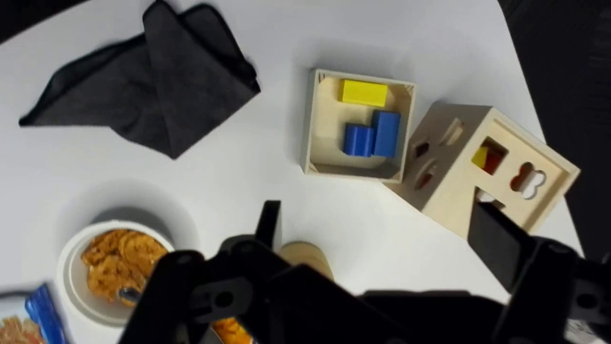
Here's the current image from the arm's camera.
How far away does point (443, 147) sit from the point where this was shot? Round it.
42 cm or so.
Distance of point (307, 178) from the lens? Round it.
Around 52 cm.
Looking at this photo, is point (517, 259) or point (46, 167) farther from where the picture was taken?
I think point (46, 167).
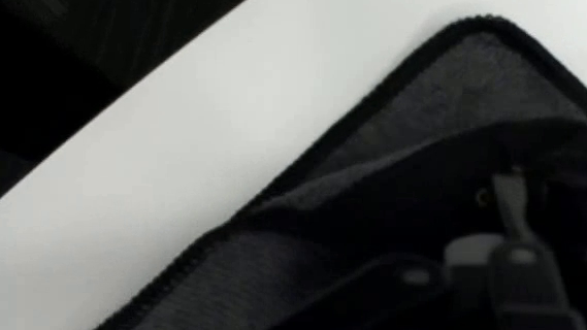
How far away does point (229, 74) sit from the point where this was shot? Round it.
24 cm or so.
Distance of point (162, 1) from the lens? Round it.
Around 107 cm.
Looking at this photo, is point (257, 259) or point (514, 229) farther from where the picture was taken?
I think point (257, 259).
